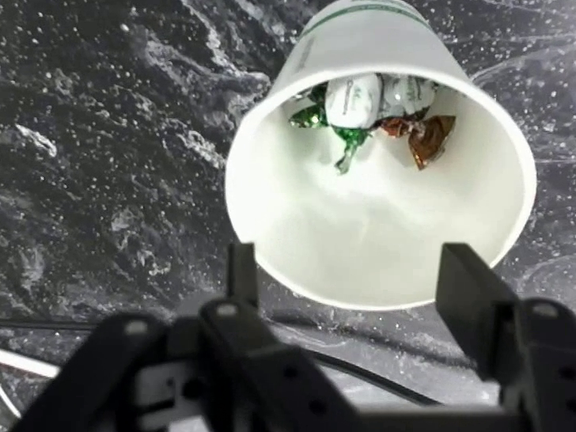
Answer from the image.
Taking 400mm as the threshold, is the point at x=310, y=161 beyond it from the camera?
No.
Roughly how far is the point at x=138, y=150 from the cup near x=378, y=236 in the actual scene (millimeters)? A rough figure will do. Number only.
137
From this vantage point, how far off is the point at x=138, y=150 (millimeters)? A rough figure will do. Number only.
291
Tell me how far into the scene the cup near x=378, y=236 sits, measured from the camera. [millimeters] A rough figure will do. Number only.
220
What's the distance to the point at x=65, y=85 from the camera position (millimeters)? A rough figure will do. Number only.
272
